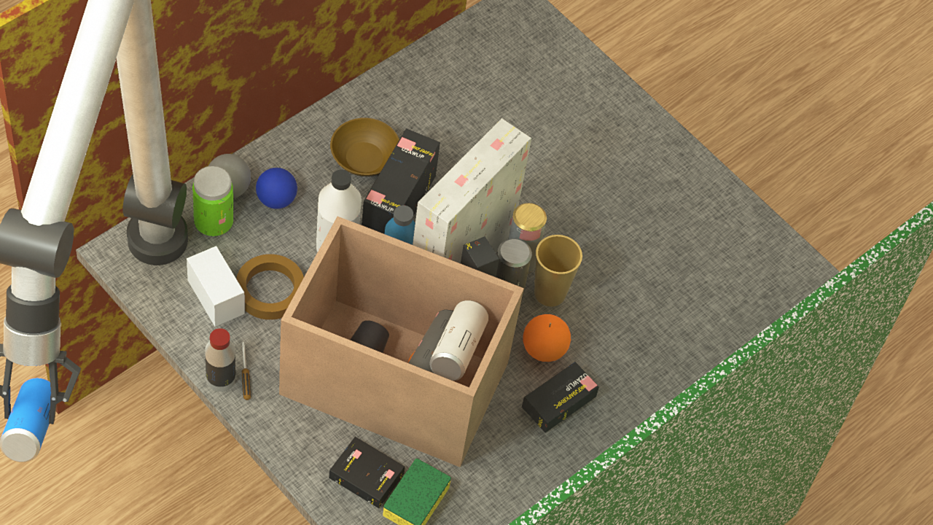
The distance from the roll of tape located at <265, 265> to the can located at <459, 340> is 0.41 m.
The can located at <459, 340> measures 0.05 m across.
